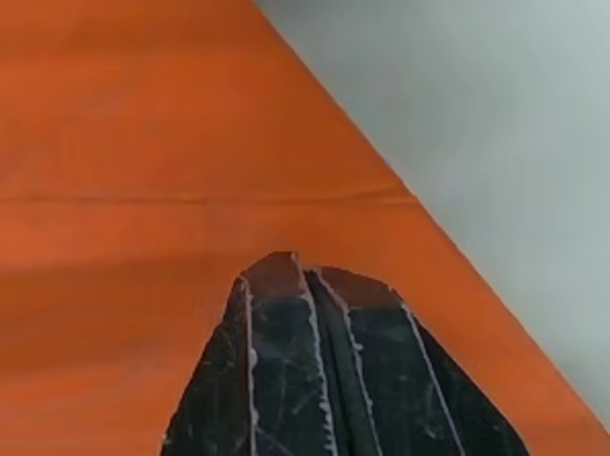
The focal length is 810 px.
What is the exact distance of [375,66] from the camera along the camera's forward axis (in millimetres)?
145

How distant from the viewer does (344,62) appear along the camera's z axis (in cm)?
14.5

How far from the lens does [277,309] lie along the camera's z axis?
0.078 meters

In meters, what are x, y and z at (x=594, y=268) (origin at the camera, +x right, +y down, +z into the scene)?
(0.046, 0.006, 0.132)

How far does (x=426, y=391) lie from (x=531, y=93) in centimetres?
9.4

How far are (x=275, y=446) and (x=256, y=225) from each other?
0.189 feet

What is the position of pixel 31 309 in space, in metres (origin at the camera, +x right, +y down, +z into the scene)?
(-0.036, 0.011, 0.104)

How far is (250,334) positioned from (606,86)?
4.32 inches

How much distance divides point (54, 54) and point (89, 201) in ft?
0.091

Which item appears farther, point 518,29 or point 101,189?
point 518,29

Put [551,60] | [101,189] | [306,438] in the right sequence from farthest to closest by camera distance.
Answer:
[551,60] > [101,189] > [306,438]

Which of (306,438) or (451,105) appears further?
(451,105)

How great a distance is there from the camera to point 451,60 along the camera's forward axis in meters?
0.150

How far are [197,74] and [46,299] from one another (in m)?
0.045

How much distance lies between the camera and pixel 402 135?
0.456 ft

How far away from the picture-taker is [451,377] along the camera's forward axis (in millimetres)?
73

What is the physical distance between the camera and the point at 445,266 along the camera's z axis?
0.122 meters

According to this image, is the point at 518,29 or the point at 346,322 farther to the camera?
the point at 518,29

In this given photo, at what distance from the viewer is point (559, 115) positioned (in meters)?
0.148

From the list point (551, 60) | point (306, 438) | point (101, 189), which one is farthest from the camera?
point (551, 60)

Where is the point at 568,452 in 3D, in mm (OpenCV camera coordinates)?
(35, 30, 112)

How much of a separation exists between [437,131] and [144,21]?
2.10 inches

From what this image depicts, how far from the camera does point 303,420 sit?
66 mm
